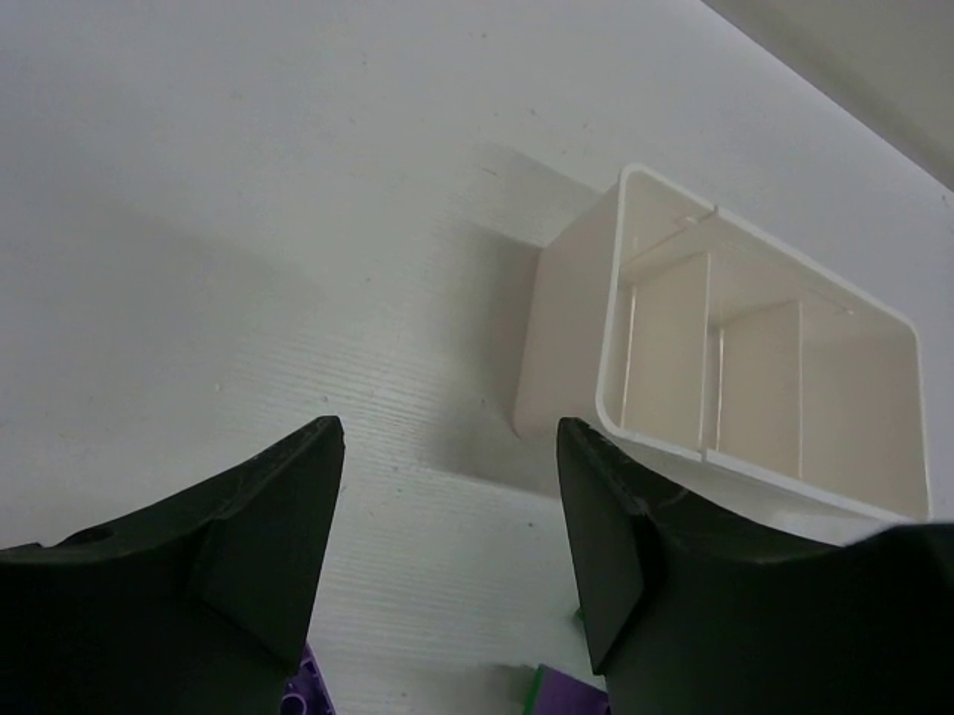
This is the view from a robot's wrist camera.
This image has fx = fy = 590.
Would a robot that picked up the white three-compartment tray at column 743, row 371 and carried it to the purple lego at column 313, row 688 need to move it farther from the camera or closer to the camera?
[1] farther [2] closer
[2] closer
Compared with the purple lego at column 313, row 688, is the white three-compartment tray at column 743, row 371 further right or left in the photo?
[1] right [2] left
[1] right
Judging by the image, which way, down or up, should the white three-compartment tray at column 743, row 371 go to reach the purple lego at column 313, row 688?
[1] up [2] down
[2] down
